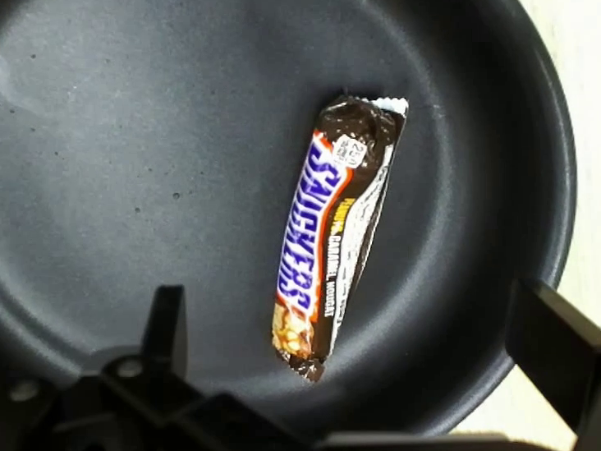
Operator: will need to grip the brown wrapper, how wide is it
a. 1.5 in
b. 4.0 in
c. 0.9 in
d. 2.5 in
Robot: a
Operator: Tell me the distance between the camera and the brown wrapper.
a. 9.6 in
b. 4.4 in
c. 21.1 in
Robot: a
